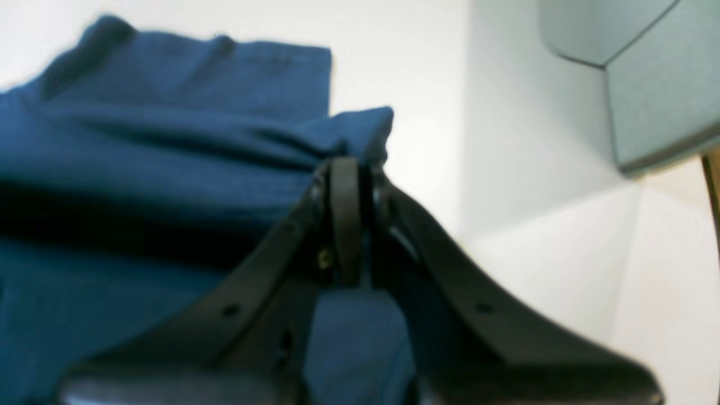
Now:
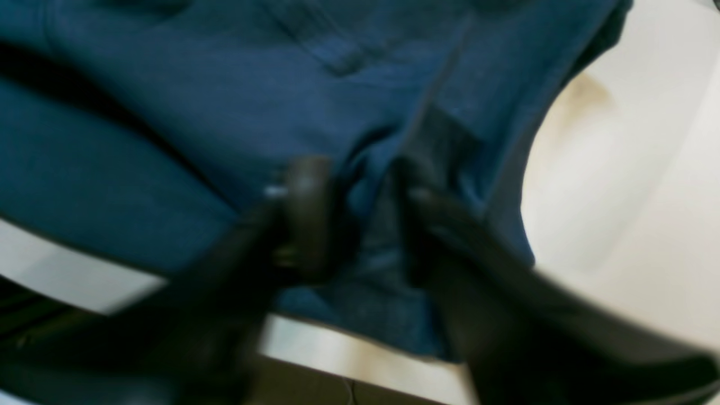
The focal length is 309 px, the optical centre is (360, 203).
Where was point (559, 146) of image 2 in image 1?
out of view
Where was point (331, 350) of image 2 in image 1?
out of view
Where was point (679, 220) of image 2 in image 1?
out of view
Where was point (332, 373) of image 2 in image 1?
out of view
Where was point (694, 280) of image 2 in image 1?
out of view
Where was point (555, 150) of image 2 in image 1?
out of view
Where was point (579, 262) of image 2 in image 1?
out of view
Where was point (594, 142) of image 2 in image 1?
out of view
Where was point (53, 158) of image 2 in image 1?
out of view
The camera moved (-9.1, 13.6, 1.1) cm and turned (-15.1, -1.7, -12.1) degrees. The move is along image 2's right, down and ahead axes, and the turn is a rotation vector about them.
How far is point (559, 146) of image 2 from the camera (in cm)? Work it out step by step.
Same point in image 1: out of view, so can't triangulate
Estimated depth ~ 18.7 cm
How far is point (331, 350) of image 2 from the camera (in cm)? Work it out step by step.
Same point in image 1: out of view, so can't triangulate
Estimated depth ~ 16.3 cm
